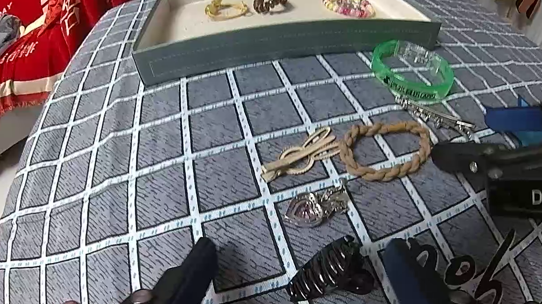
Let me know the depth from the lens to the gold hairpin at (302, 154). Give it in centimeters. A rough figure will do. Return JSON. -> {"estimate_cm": 16}
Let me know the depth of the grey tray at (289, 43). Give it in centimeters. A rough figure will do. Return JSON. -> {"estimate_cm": 21}
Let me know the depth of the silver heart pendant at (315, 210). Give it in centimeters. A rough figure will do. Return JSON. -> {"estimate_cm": 14}
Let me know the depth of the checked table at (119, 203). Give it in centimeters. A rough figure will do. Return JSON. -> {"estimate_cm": 14}
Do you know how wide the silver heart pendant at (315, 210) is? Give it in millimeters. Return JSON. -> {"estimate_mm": 16}
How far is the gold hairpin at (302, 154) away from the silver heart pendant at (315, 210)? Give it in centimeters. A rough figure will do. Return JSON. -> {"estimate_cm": 4}
